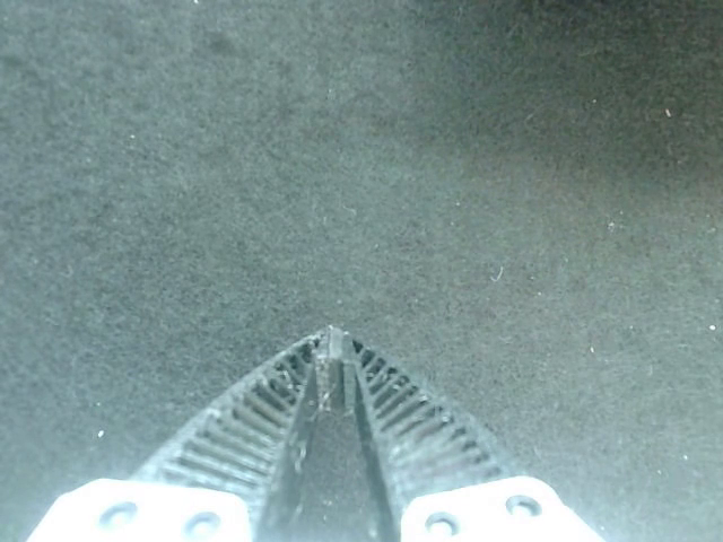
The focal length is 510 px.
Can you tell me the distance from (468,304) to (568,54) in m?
0.09

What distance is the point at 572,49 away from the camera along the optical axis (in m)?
0.18

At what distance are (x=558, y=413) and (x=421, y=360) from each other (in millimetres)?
46

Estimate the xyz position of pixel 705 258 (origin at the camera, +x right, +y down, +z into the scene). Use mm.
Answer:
(111, -5, 171)

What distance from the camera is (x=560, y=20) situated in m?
0.18

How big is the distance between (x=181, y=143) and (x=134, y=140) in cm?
1.4

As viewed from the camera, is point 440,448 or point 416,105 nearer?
point 440,448

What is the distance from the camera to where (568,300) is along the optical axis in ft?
0.55

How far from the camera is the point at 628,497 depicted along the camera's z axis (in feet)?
0.52

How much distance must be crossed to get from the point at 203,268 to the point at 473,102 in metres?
0.10

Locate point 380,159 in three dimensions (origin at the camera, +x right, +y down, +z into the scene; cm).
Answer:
(0.3, -3.7, 16.8)

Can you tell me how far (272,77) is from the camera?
169 millimetres

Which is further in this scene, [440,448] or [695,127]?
[695,127]

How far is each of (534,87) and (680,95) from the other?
51 millimetres

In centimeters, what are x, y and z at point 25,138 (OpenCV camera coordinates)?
(-10.9, -4.2, 16.1)

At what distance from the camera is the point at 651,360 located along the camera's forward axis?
165mm

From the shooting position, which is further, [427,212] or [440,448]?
[427,212]

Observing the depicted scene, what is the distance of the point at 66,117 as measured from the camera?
0.16 m

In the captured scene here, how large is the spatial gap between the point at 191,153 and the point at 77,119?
0.04 m

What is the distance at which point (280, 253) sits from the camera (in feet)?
0.54

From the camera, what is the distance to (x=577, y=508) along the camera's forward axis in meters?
0.16
